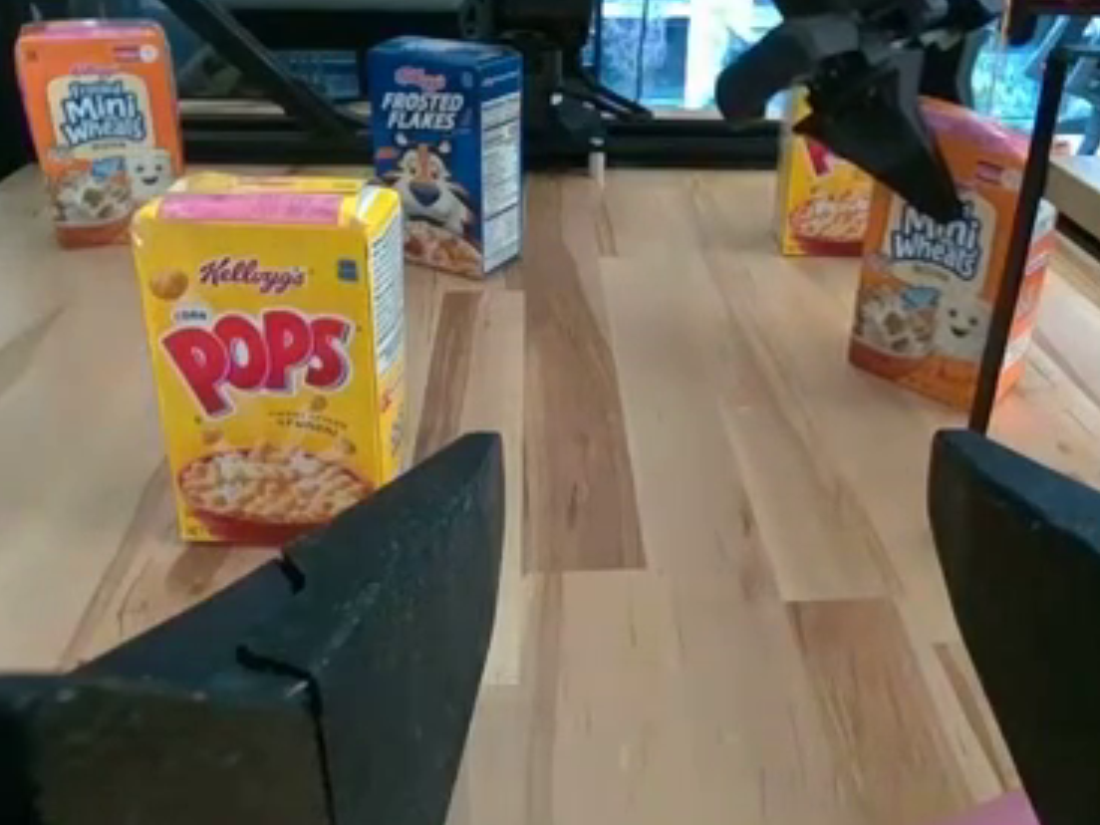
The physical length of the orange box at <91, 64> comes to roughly 12.6cm.
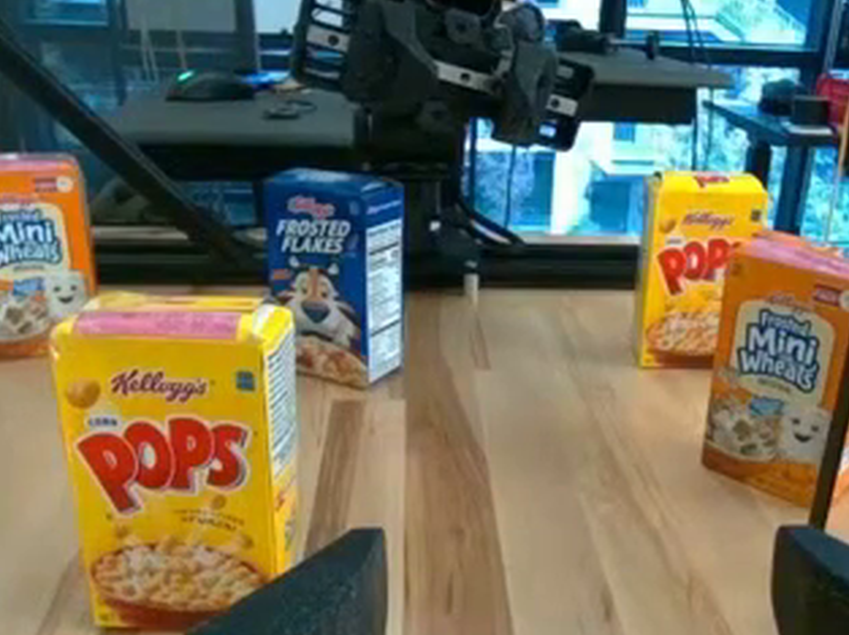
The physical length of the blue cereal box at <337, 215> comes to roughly 12.8cm.
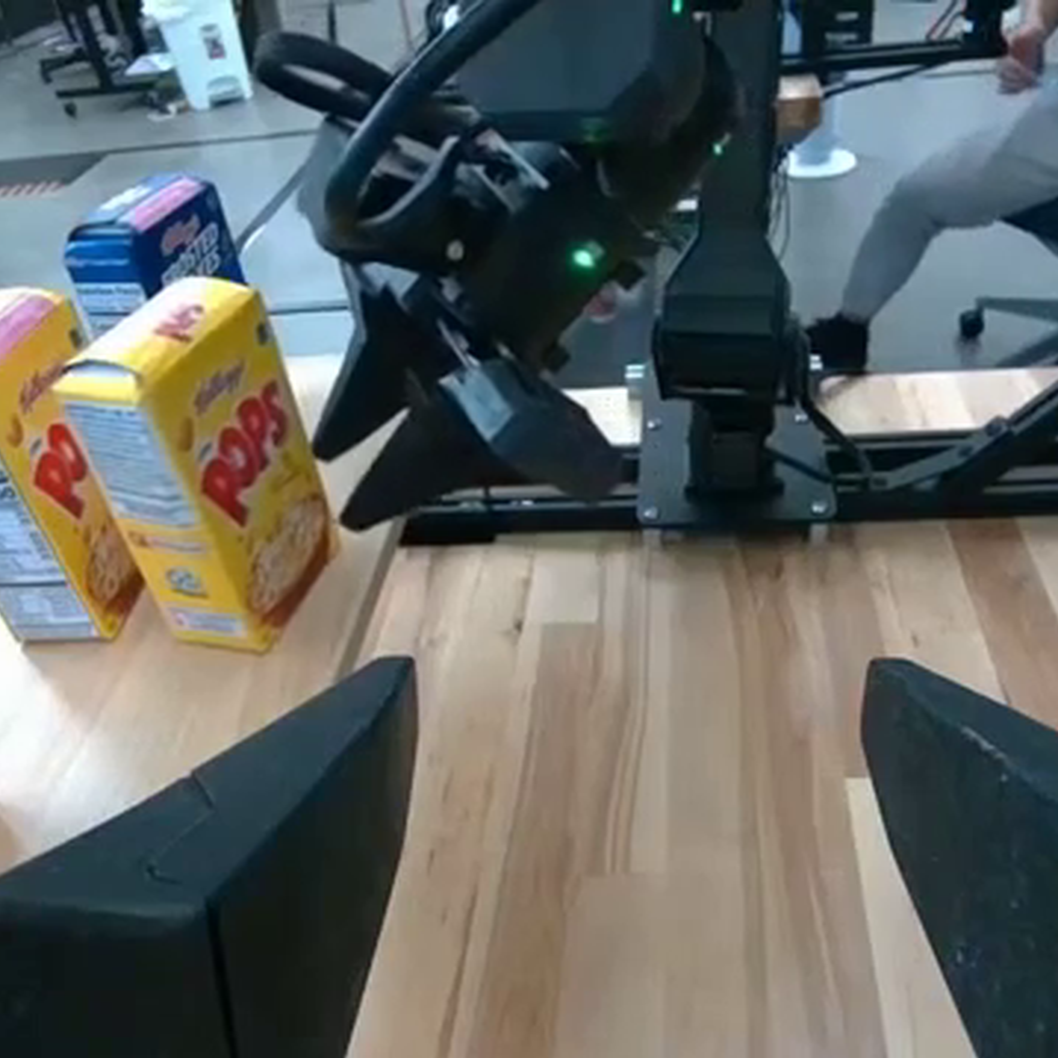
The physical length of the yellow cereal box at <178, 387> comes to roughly 13.1cm.
